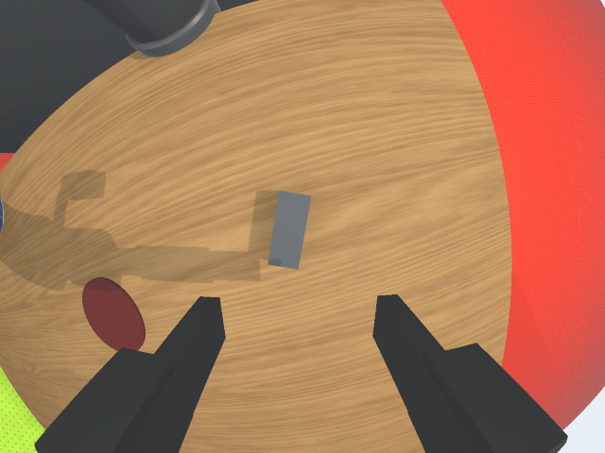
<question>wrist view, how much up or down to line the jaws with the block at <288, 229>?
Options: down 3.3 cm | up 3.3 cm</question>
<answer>up 3.3 cm</answer>
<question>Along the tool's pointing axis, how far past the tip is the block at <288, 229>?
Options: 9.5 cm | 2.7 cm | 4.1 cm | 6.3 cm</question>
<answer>6.3 cm</answer>
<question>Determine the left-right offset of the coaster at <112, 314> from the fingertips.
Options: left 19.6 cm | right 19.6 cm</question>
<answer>left 19.6 cm</answer>
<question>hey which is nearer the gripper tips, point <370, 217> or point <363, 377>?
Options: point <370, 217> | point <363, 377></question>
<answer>point <370, 217></answer>
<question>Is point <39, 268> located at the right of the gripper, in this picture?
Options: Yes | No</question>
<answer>No</answer>
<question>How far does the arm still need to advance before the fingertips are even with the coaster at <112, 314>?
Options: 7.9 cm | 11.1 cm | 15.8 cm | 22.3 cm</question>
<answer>7.9 cm</answer>
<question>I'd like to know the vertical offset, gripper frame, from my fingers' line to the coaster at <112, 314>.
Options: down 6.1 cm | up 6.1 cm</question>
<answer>down 6.1 cm</answer>
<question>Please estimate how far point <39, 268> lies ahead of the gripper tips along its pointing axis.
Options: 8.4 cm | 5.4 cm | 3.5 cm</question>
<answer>8.4 cm</answer>
